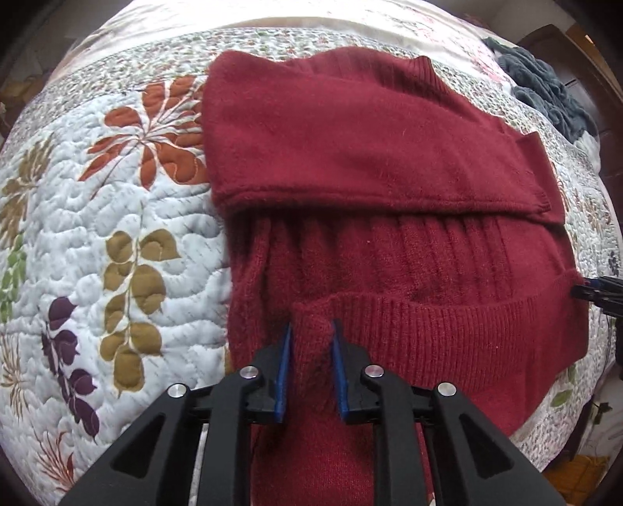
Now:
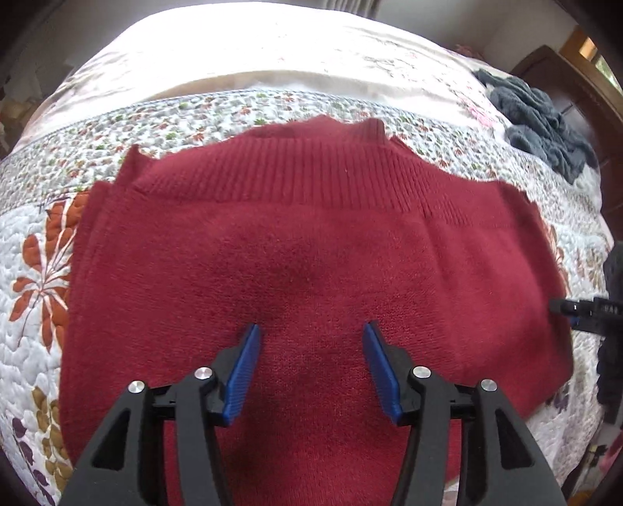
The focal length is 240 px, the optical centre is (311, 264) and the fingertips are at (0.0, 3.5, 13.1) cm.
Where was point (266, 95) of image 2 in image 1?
[334, 34]
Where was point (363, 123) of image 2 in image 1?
[418, 59]
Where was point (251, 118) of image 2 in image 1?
[332, 45]
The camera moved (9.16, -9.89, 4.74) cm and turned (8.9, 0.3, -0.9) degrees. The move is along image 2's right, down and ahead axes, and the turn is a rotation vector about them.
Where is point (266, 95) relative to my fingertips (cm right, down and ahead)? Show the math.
In image 1: (334, 34)
Lens distortion: too large to triangulate
Depth ≈ 23.5 cm
Right of the camera ≈ -5.5 cm
Down from the camera ≈ -20.4 cm
From the fingertips = (right, down, depth) - fingertips = (-5.5, -20.4, 23.5) - (0.0, 3.5, 13.1) = (-5.5, -23.9, 10.4) cm
Is that point where the fingertips would close? no
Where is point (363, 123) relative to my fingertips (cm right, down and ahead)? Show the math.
In image 1: (418, 59)
Lens distortion: too large to triangulate
Depth ≈ 18.7 cm
Right of the camera ≈ 4.7 cm
Down from the camera ≈ -12.8 cm
From the fingertips = (right, down, depth) - fingertips = (4.7, -12.8, 18.7) - (0.0, 3.5, 13.1) = (4.7, -16.3, 5.6) cm
Is that point where the fingertips would close? no
